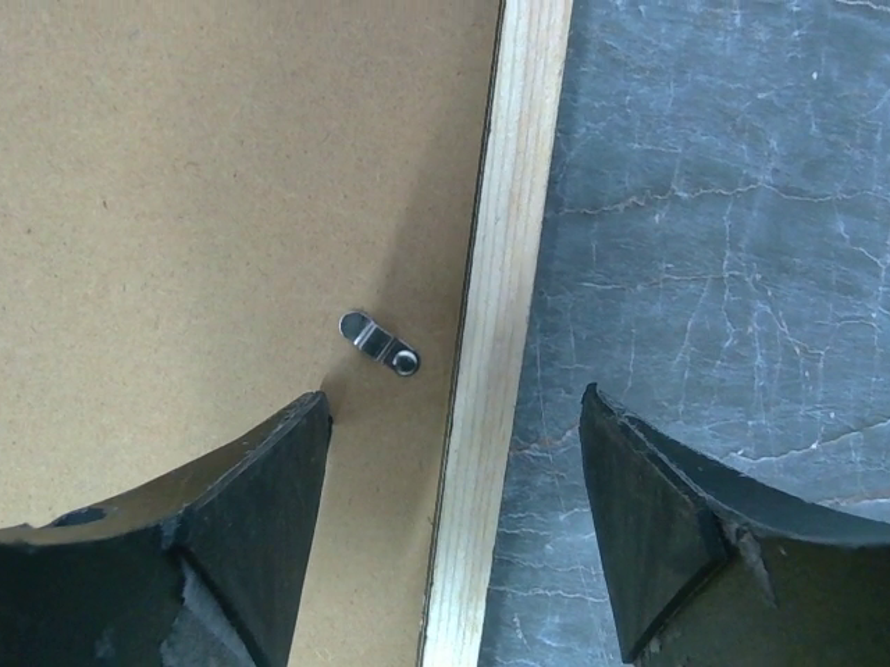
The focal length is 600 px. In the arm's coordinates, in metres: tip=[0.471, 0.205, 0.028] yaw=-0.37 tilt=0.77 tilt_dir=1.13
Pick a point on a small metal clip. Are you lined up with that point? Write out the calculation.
Small metal clip: pixel (370, 339)
Going straight down, the gripper lands at: (453, 403)
Gap right in the picture ≈ -0.021 m
Gap up in the picture ≈ 0.015 m
Picture right, in the arm's axes = (cos(yaw), sin(yaw)) = (cos(-0.37), sin(-0.37)) = (0.932, -0.362)
Picture up, in the arm's axes = (-sin(yaw), cos(yaw)) = (0.362, 0.932)
Move = gap right × picture right + gap up × picture up = -0.021 × (0.932, -0.362) + 0.015 × (0.362, 0.932) = (-0.014, 0.022) m
New position = tip + move = (0.471, 0.205) + (-0.014, 0.022) = (0.457, 0.227) m
Distance to move = √((-0.014)² + 0.022²) = 0.026 m
Lined up (within 0.02 m)? 0.026 ≥ 0.02, so no
